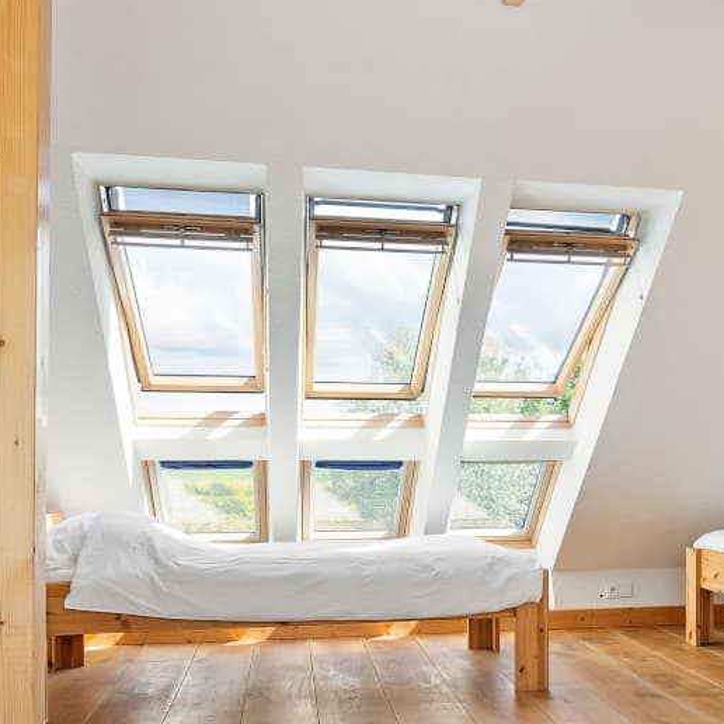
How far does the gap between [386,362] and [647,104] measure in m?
1.75

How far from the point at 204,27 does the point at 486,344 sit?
6.77ft

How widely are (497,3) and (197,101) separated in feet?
3.39

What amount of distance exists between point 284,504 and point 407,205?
5.28 feet

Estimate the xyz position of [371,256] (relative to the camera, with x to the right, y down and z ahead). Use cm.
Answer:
(5, -46, 402)

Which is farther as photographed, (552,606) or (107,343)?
(552,606)

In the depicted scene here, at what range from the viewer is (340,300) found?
13.7ft

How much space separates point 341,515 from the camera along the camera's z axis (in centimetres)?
478

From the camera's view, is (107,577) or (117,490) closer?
(107,577)

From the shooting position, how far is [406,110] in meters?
3.15

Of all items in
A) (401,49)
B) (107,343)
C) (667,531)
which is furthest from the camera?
(667,531)

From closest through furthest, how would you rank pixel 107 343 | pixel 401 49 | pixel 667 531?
1. pixel 401 49
2. pixel 107 343
3. pixel 667 531

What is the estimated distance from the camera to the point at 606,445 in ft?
13.8

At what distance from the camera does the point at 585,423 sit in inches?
169

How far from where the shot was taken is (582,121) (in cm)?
322

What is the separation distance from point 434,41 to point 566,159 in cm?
70

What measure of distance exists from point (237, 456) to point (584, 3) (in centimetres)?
250

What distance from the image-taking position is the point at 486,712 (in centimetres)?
309

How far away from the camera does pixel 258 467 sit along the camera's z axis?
455 cm

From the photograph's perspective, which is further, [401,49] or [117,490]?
[117,490]

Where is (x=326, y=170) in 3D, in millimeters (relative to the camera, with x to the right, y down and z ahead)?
(-129, -702, 3384)

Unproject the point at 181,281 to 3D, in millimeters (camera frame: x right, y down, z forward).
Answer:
(-800, -349, 4041)

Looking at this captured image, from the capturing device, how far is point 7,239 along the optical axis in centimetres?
189
